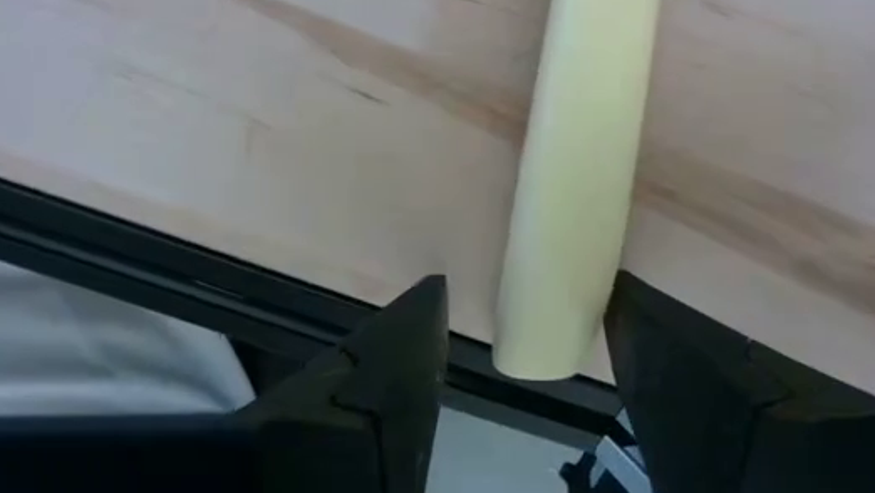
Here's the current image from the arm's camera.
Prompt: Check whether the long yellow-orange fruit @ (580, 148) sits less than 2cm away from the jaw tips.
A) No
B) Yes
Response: A)

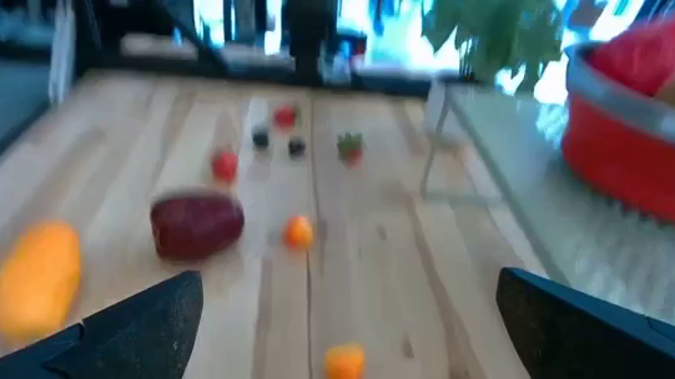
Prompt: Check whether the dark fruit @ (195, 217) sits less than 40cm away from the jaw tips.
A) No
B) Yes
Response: B)

